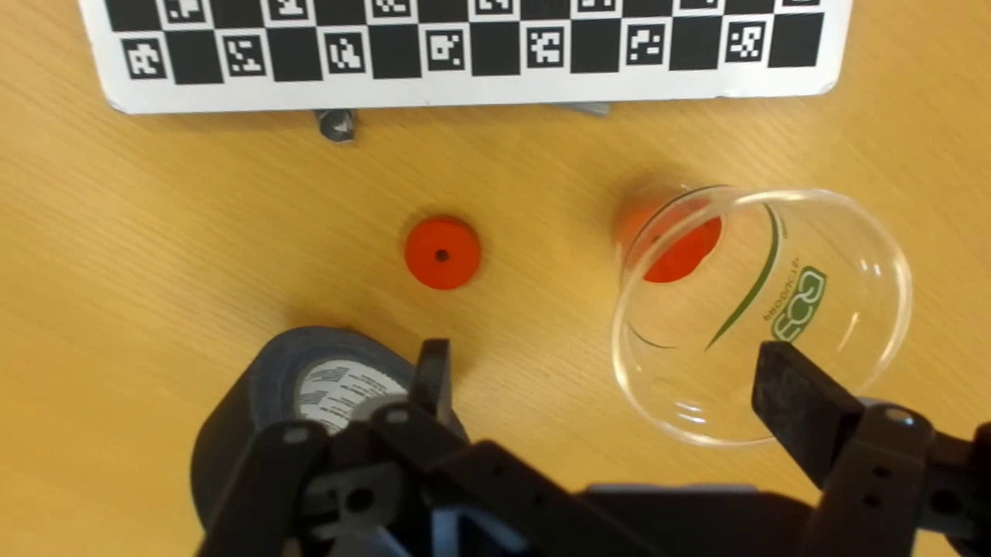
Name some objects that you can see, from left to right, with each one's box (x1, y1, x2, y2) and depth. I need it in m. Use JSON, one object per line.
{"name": "checkerboard calibration board", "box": [81, 0, 852, 112], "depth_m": 0.226}
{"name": "black tape roll", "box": [191, 326, 414, 528], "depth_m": 0.223}
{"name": "red disc", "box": [405, 217, 481, 290], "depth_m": 0.279}
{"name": "clear plastic cup", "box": [612, 186, 912, 446], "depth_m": 0.293}
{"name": "red disc", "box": [614, 200, 722, 283], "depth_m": 0.269}

